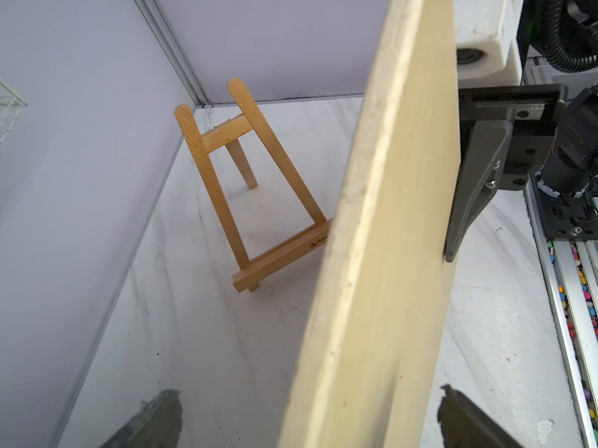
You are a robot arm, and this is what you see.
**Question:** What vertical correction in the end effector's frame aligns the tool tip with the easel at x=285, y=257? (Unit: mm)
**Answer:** 129 mm down

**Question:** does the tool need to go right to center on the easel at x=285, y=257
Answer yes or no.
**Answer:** no

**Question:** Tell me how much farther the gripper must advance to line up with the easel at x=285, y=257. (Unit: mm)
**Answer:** 328 mm

